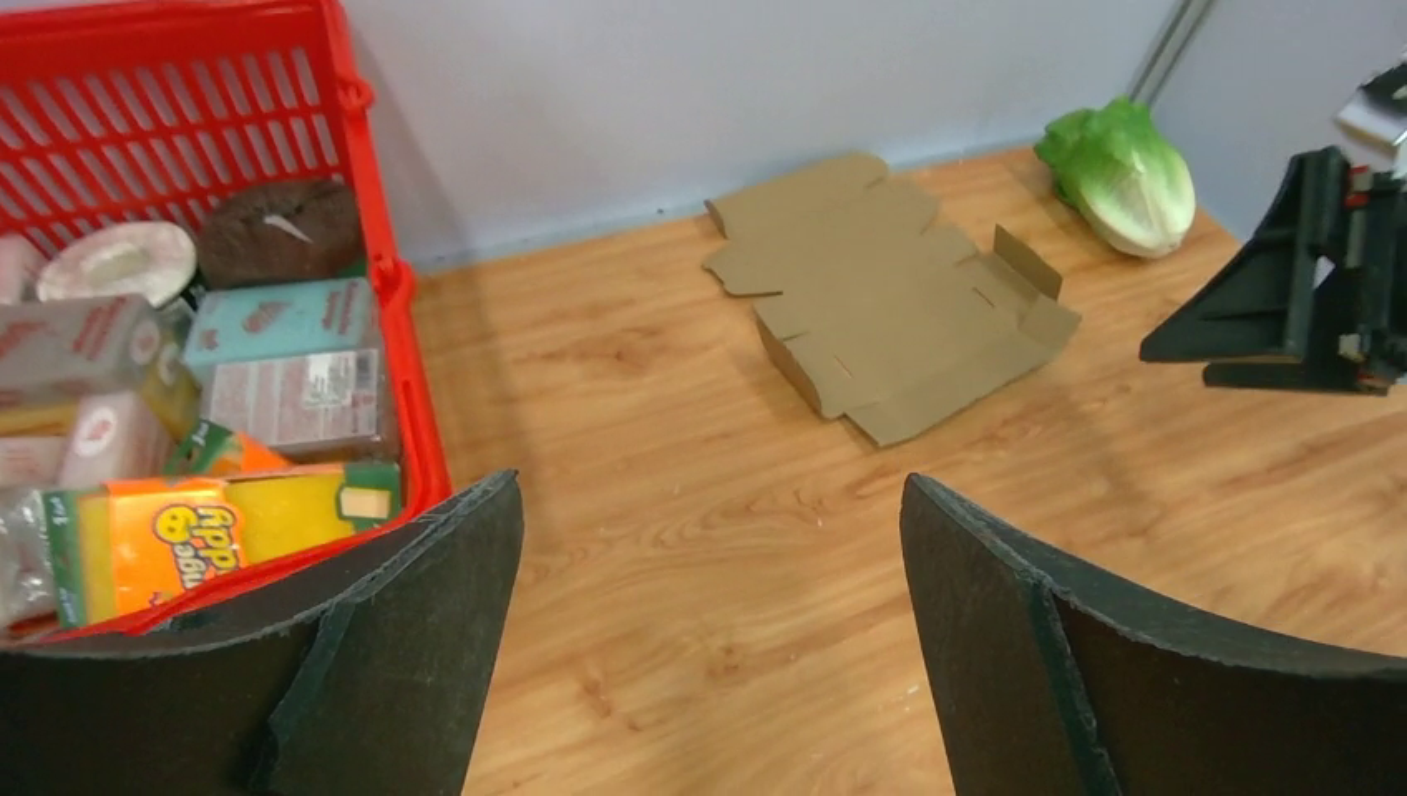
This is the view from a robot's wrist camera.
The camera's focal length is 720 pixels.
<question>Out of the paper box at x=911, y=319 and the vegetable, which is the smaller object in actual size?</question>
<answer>the vegetable</answer>
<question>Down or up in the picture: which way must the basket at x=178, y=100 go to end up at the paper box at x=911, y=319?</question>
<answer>down</answer>
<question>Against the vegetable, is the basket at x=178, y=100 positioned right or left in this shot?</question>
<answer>left</answer>
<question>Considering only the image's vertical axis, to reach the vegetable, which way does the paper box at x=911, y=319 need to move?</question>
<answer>up</answer>
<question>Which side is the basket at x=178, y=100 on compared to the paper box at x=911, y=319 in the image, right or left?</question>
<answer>left</answer>
